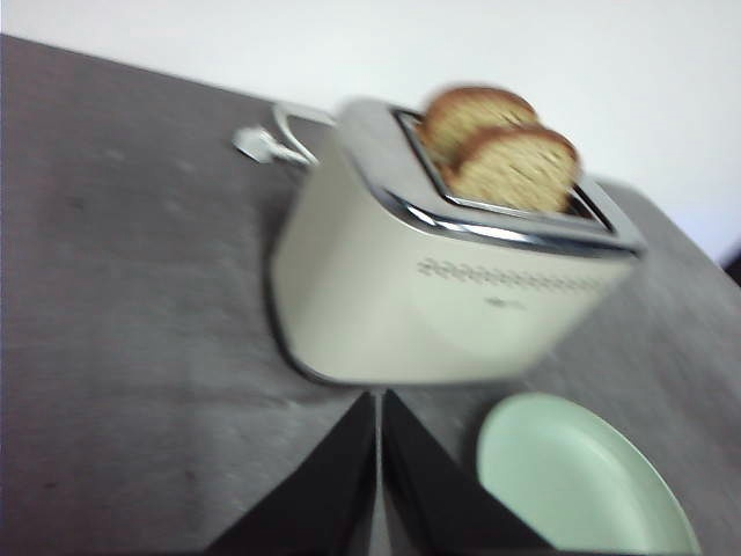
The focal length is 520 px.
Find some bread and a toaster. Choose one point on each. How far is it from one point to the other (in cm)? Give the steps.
Bread: at (512, 168), depth ≈ 35.5 cm
Toaster: at (440, 291), depth ≈ 34.5 cm
Gap across the image ≈ 9.6 cm
Depth gap = 35.5 - 34.5 = 1.0 cm
Straight-line distance = sqrt(gap across the image^2 + depth gap^2) = sqrt(9.6^2 + 1.0^2) = 9.7 cm
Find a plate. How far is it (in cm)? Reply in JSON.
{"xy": [579, 481], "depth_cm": 45.9}
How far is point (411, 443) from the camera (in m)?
0.094
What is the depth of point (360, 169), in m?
0.320
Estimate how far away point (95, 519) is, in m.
0.288
